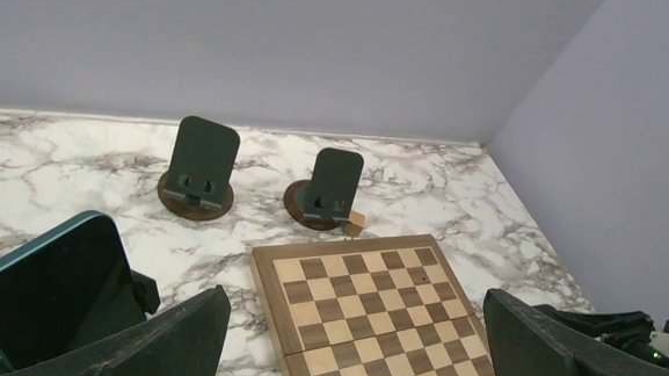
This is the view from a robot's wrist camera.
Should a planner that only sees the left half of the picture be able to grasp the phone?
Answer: yes
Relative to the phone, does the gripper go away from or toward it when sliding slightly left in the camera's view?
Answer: toward
